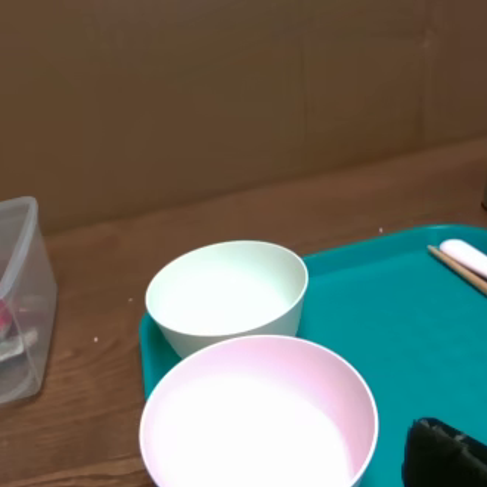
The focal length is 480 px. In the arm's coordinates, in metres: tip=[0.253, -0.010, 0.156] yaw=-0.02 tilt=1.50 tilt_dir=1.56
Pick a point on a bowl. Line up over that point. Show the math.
Bowl: at (257, 436)
Where the gripper would land: below the picture
Offset right in the picture ≈ 0.018 m
Offset up in the picture ≈ 0.125 m
Picture right, in the arm's axes = (cos(yaw), sin(yaw)) = (cos(-0.02), sin(-0.02)) = (1.000, -0.020)
Picture up, in the arm's axes = (-sin(yaw), cos(yaw)) = (0.020, 1.000)
Move = offset right × picture right + offset up × picture up = 0.018 × (1.000, -0.020) + 0.125 × (0.020, 1.000) = (0.020, 0.125) m
Goal = tip + move = (0.253, -0.010) + (0.020, 0.125) = (0.273, 0.115) m
Length of the move = √(0.020² + 0.125²) = 0.127 m
Already lined up (within 0.02 m)? 0.127 ≥ 0.02, so no
